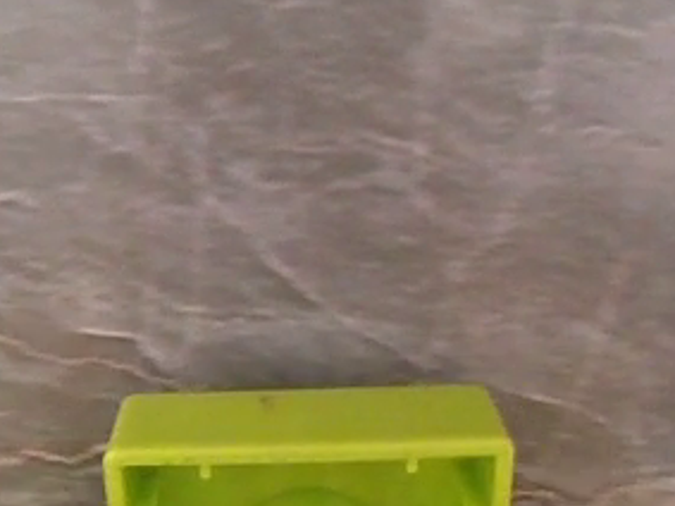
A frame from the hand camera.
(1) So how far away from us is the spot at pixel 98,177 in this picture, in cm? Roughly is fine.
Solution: 8
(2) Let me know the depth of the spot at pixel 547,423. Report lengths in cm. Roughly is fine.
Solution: 9
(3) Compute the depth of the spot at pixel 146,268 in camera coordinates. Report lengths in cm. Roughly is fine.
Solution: 8
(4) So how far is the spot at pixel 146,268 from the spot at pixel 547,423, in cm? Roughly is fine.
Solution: 4
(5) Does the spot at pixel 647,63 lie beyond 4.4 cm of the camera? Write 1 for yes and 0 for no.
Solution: 1
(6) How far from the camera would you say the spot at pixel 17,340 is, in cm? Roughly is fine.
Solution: 8
